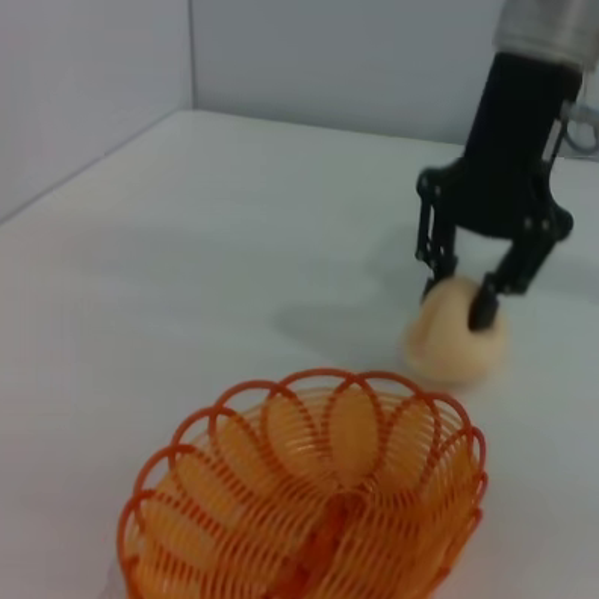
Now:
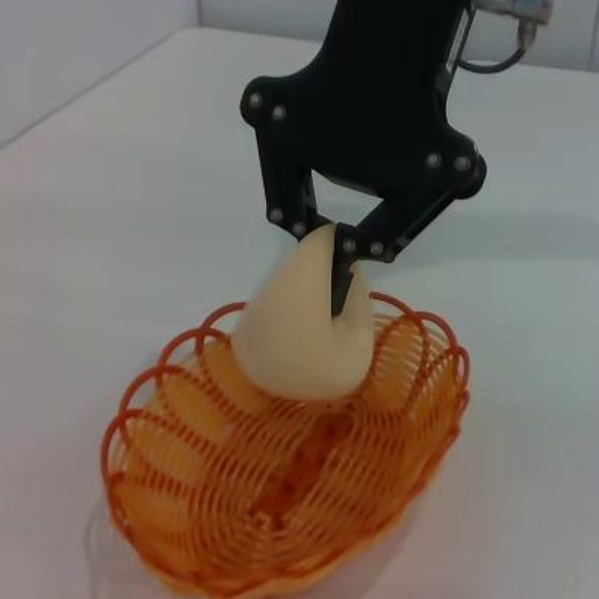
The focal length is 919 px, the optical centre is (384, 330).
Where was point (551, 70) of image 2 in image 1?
hidden
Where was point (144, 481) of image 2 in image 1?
[158, 565]
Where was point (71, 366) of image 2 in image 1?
[74, 444]
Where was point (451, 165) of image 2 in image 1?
moved
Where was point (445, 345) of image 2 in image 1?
[458, 426]
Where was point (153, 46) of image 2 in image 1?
[150, 126]
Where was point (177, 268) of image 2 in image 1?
[179, 345]
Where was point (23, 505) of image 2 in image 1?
[26, 589]
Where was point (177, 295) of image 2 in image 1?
[180, 372]
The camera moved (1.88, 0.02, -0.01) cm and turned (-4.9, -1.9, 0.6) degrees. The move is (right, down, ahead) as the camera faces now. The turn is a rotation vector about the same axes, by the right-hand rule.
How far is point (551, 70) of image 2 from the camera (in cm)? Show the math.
Match in image 1: hidden, so can't triangulate
Depth ≈ 82.2 cm
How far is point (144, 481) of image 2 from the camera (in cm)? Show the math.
Match in image 1: (158, 565)
Lens distortion: small
Without the rotation = (158, 565) rotated by (4.9, 1.9, -0.6) degrees = (196, 484)
Parallax in x = 196 - 144 = 52 px
Pixels from centre = 196 - 384 = -188 px
Depth = (focal length * move right - pixels from centre * move ahead) / parallax = (919 * 1.88 - (-188) * (-0.01)) / 52 = (1727.72 - 1.88) / 52 = 1725.84 / 52 = 33.2 cm
